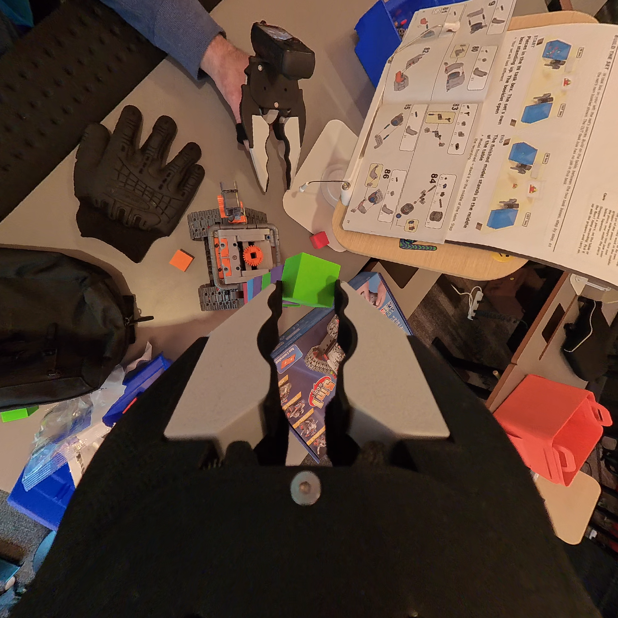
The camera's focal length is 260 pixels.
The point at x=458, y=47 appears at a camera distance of 331 millimetres.
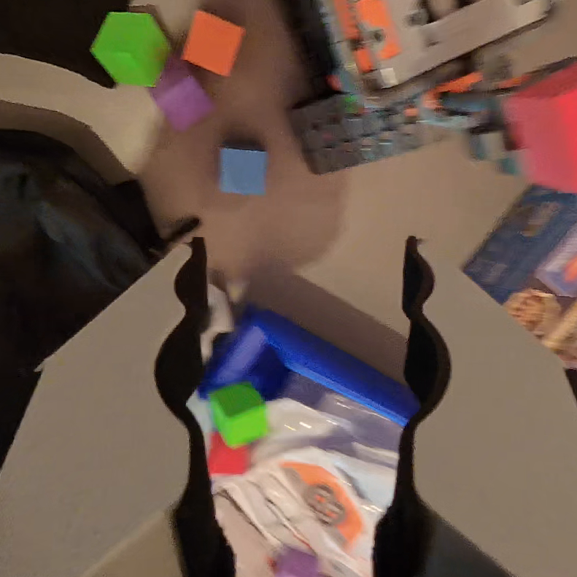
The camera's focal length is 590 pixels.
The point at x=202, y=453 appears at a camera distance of 79 millimetres.
